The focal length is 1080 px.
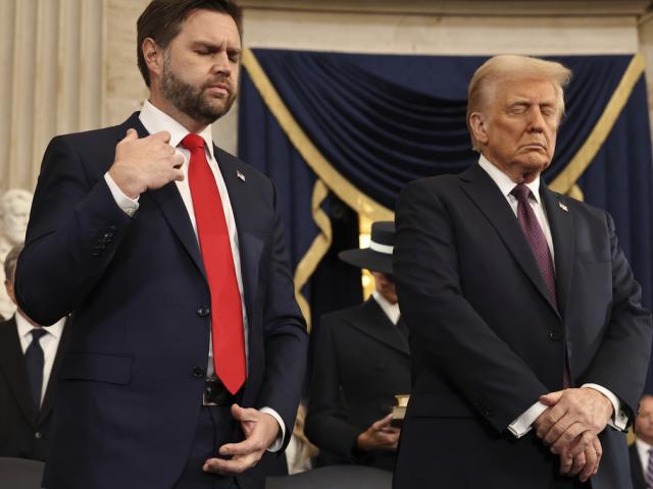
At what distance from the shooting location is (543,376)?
104 inches

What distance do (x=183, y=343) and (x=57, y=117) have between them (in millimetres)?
4488

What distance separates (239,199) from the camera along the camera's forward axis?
8.21ft

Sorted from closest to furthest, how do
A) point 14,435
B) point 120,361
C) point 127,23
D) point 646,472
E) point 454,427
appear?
point 120,361, point 454,427, point 14,435, point 646,472, point 127,23

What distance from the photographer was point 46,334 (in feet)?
14.4

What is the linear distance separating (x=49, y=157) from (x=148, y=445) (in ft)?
2.27

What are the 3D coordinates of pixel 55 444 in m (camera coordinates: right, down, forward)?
(-0.55, 0.40, 2.18)

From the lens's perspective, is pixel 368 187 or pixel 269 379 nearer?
pixel 269 379

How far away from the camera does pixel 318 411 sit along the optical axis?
4352 millimetres

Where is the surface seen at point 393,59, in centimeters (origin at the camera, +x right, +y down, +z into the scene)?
(43, -118, 688)

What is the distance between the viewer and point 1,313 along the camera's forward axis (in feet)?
18.9

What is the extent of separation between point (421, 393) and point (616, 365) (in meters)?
0.49

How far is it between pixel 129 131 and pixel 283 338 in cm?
58

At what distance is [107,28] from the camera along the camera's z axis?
660cm

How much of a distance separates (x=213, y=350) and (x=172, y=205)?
33 centimetres

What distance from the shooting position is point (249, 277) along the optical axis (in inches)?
93.4

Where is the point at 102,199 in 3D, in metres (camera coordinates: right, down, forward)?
(-0.44, -0.09, 2.13)

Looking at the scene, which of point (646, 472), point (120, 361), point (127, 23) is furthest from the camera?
point (127, 23)

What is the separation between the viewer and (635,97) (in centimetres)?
687

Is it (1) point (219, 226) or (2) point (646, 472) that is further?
(2) point (646, 472)

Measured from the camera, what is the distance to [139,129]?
250cm

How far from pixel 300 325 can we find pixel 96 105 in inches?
167

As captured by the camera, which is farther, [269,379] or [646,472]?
[646,472]
